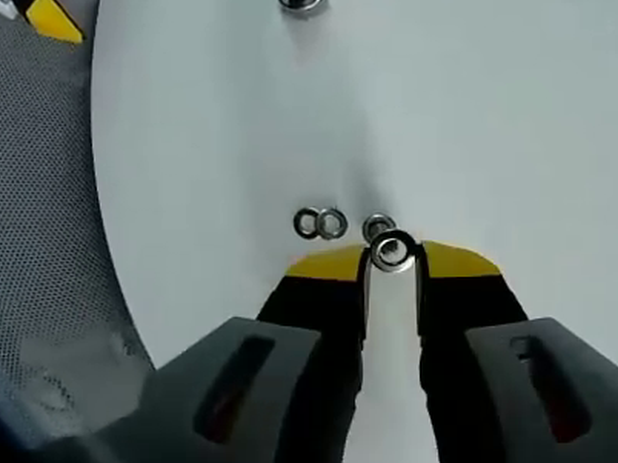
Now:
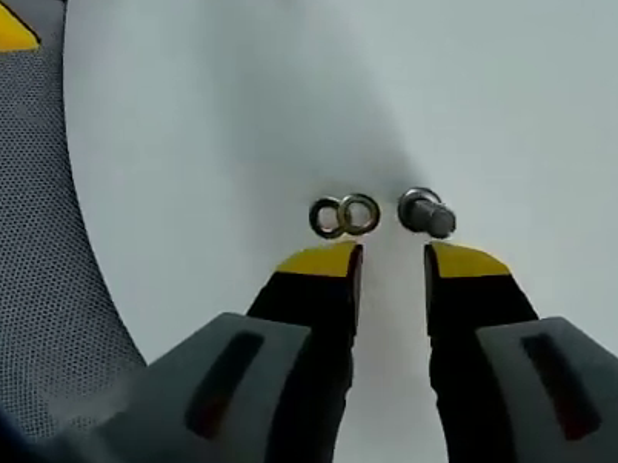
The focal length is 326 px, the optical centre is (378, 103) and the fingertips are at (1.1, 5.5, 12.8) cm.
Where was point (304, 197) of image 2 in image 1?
[290, 205]
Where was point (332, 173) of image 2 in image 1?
[317, 190]
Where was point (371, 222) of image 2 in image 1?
[339, 231]
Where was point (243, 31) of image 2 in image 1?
[264, 62]
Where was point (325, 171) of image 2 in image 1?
[311, 188]
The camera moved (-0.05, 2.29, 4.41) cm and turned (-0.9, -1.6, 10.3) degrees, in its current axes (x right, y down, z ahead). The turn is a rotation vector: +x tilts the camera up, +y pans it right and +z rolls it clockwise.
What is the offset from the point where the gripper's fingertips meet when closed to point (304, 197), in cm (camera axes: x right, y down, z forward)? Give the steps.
Same point in image 1: (290, 205)
Lens distortion: too large to triangulate
Depth by eye: about 14.5 cm
Right of the camera: about -3.5 cm
Down from the camera: about 4.4 cm
Offset = (right, down, depth) - fingertips = (-3.5, 4.4, 14.5) - (1.1, 5.5, 12.8) = (-4.6, -1.1, 1.7) cm
If I closed now, would that point be between the fingertips? no
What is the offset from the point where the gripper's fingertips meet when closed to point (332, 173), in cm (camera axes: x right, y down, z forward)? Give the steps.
Same point in image 1: (317, 190)
Lens distortion: too large to triangulate
Depth by eye: about 14.8 cm
Right of the camera = (x - centre x) * depth / focal length = (332 - 378) * 14.8 / 326 = -2.1 cm
Down from the camera = (y - centre y) * depth / focal length = (173 - 103) * 14.8 / 326 = 3.2 cm
Offset = (right, down, depth) - fingertips = (-2.1, 3.2, 14.8) - (1.1, 5.5, 12.8) = (-3.2, -2.3, 2.0) cm
If I closed now, would that point be between the fingertips? no
